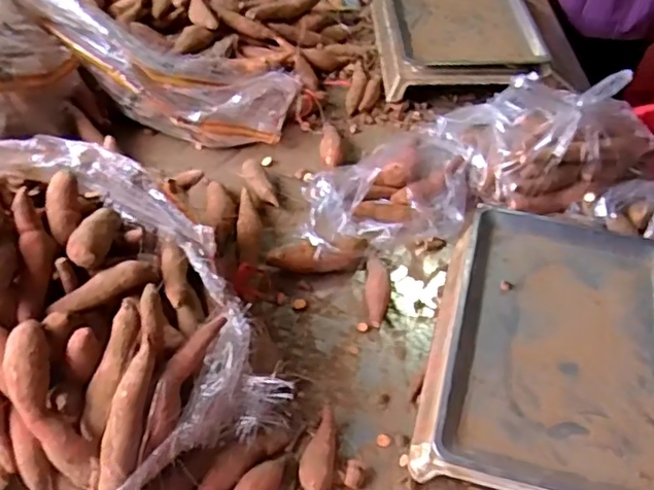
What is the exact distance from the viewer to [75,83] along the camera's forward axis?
90.7 cm

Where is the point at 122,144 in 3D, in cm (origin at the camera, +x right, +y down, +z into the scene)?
(-31.2, -15.3, 98.1)

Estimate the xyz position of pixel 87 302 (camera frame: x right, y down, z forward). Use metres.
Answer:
(-0.228, 0.054, 0.613)

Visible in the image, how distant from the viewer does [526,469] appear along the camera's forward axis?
56.7cm

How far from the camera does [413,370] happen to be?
742 mm

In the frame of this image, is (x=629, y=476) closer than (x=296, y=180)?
Yes

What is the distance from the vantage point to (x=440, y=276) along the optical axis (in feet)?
2.729

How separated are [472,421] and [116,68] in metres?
0.674

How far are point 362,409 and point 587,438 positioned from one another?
0.244 metres

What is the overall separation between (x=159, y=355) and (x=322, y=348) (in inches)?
8.76

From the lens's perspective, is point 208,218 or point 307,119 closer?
point 208,218

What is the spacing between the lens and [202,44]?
1.015 metres

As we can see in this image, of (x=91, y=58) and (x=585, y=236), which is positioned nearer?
(x=585, y=236)

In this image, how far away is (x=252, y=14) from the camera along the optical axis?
1.054 meters

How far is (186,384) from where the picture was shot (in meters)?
0.600

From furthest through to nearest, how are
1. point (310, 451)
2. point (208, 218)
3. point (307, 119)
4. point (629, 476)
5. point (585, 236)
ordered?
point (307, 119)
point (208, 218)
point (585, 236)
point (310, 451)
point (629, 476)

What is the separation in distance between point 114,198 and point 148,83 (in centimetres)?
29.5

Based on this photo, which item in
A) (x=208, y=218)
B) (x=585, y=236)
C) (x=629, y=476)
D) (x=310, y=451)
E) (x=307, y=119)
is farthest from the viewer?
(x=307, y=119)

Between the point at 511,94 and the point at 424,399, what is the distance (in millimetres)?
451

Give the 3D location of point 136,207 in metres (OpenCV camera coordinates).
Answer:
(-0.203, -0.040, 0.686)

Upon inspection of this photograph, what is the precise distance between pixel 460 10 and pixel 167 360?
31.02 inches

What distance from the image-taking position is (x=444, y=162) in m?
0.869

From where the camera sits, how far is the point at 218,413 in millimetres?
609
